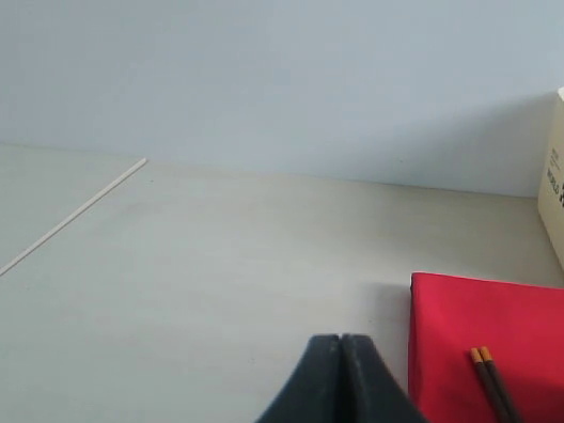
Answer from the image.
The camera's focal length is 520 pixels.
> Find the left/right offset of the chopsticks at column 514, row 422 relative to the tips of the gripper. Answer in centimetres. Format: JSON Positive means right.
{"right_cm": 10.3}
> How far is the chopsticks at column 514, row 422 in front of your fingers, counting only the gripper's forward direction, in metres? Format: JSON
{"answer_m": 0.158}
